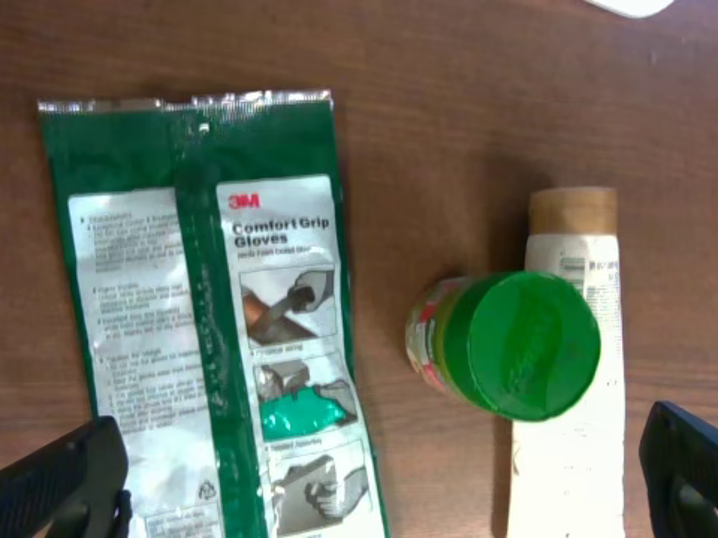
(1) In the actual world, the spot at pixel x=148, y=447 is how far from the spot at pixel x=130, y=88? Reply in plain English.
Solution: Going straight from the spot at pixel x=148, y=447 to the spot at pixel x=130, y=88 covers 18.4 centimeters.
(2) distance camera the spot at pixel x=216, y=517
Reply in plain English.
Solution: The spot at pixel x=216, y=517 appears at a camera distance of 23.9 centimeters.
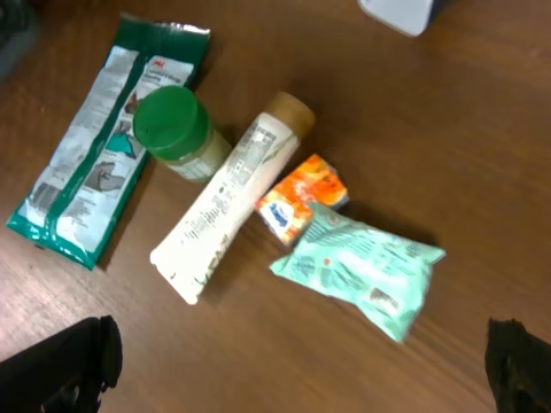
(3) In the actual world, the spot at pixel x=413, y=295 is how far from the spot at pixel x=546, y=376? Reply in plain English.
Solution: Going straight from the spot at pixel x=413, y=295 to the spot at pixel x=546, y=376 covers 22.8 centimeters.
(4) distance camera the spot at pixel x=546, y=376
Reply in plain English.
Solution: The spot at pixel x=546, y=376 appears at a camera distance of 6.9 centimeters.
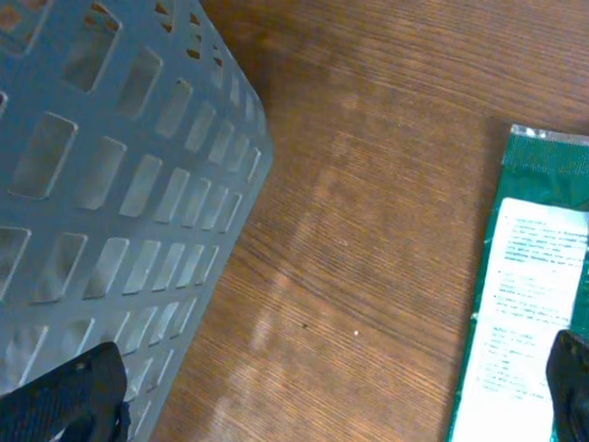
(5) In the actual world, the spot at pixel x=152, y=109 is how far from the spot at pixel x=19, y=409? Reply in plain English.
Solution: Going straight from the spot at pixel x=152, y=109 to the spot at pixel x=19, y=409 covers 12.0 centimeters.
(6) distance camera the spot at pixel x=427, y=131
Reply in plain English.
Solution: The spot at pixel x=427, y=131 appears at a camera distance of 27.5 centimeters.
